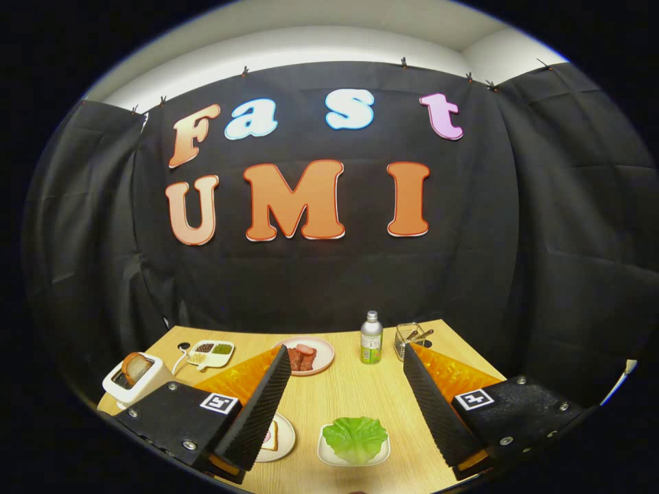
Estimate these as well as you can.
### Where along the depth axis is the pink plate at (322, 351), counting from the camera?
It's 65.9 cm away.

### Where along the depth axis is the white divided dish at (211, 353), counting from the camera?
It's 60.1 cm away.

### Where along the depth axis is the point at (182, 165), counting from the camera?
It's 80.0 cm away.

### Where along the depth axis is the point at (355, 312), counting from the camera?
It's 84.7 cm away.

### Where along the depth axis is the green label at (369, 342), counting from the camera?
It's 55.1 cm away.

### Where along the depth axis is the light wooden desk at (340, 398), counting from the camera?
It's 43.4 cm away.

